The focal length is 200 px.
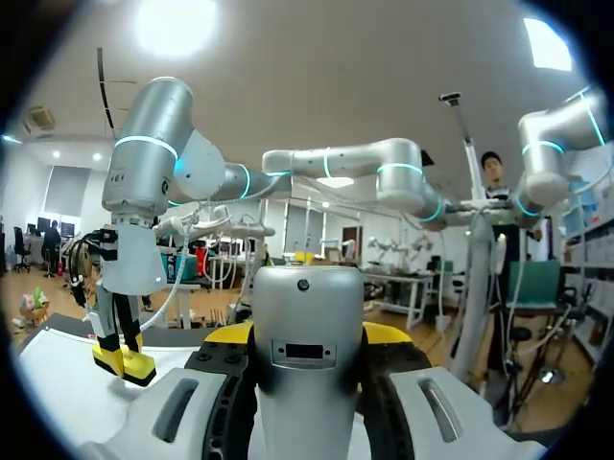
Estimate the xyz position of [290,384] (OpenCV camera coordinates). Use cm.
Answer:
(-0.9, 6.0, 6.7)

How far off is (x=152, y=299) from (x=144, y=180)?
3.259 metres

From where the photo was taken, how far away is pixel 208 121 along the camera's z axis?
2193 millimetres

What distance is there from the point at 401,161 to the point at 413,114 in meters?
2.082

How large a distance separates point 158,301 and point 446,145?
477.6 cm

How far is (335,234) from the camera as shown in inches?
209.32

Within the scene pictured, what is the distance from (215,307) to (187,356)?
2952mm

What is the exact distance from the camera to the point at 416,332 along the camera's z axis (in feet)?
7.426

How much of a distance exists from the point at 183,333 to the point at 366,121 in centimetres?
263.2

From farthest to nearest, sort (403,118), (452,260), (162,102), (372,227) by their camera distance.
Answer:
(372,227)
(452,260)
(403,118)
(162,102)

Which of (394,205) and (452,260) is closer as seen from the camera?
(394,205)

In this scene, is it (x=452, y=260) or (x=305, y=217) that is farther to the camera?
(x=305, y=217)

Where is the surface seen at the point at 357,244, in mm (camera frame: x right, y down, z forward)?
(1150, 190, 5075)

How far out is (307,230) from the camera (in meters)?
5.061

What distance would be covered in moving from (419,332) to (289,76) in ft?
11.116

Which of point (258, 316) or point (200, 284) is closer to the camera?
point (258, 316)

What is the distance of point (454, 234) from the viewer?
364.0 centimetres

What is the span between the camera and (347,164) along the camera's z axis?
0.524m

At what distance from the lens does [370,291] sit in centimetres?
312.3

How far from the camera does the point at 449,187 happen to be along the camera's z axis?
357.8cm

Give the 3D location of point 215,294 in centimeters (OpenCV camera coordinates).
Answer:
(-192.4, 114.4, 361.6)

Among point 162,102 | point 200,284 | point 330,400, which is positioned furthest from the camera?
point 200,284

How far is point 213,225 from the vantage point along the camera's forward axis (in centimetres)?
122.6
